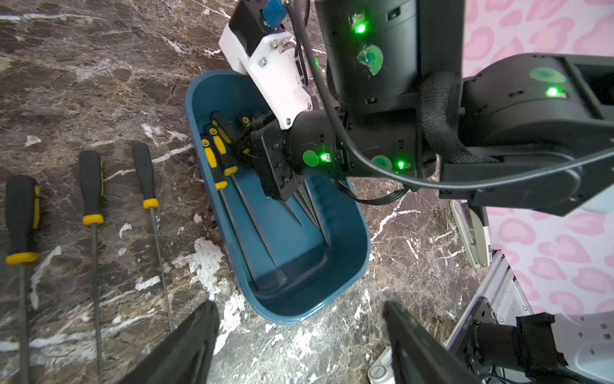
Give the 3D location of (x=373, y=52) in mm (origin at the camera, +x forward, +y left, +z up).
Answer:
(112, -38, 68)

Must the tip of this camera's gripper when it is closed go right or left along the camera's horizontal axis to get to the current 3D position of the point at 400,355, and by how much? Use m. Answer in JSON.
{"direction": "right", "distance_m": 0.041}

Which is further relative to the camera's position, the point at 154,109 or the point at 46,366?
the point at 154,109

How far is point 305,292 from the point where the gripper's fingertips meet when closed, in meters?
0.153

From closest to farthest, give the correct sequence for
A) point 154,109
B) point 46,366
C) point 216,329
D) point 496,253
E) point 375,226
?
point 216,329 < point 46,366 < point 154,109 < point 375,226 < point 496,253

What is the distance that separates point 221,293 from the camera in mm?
221

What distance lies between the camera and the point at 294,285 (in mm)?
255

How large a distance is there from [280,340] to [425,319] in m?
0.272

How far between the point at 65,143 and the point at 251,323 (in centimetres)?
23.9

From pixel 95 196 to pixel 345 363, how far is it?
31.6 cm

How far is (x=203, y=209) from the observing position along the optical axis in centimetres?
23.8

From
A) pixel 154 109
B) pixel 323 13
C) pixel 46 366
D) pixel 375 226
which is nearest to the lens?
pixel 323 13

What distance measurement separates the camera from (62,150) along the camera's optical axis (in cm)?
19.3

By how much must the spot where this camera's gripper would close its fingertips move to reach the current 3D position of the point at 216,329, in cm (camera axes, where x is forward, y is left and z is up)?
(-0.2, 3.6, -0.6)

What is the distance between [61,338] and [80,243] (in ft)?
0.217

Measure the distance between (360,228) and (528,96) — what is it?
0.611 ft

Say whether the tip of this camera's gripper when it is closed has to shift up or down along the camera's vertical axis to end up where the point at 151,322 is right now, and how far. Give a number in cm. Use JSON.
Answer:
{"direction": "down", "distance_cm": 5.7}

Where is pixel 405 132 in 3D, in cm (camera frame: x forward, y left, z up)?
(13.6, -6.7, 3.5)

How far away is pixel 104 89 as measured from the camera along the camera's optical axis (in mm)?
225

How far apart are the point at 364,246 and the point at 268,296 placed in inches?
4.83

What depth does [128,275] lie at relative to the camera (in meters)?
0.190

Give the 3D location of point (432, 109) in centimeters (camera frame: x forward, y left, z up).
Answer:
(11.5, -7.1, 4.1)

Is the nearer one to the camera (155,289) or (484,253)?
(155,289)

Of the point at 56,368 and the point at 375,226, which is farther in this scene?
the point at 375,226

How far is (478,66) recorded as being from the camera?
571mm

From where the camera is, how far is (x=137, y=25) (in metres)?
0.266

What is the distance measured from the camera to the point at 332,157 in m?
0.171
